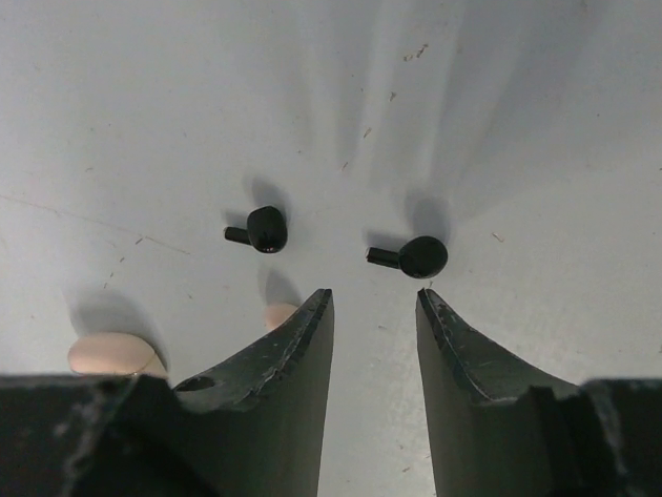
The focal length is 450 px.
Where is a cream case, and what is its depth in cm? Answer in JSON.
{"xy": [111, 354], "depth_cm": 23.1}
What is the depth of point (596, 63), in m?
0.123
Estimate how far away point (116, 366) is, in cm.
23.4
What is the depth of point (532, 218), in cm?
14.9
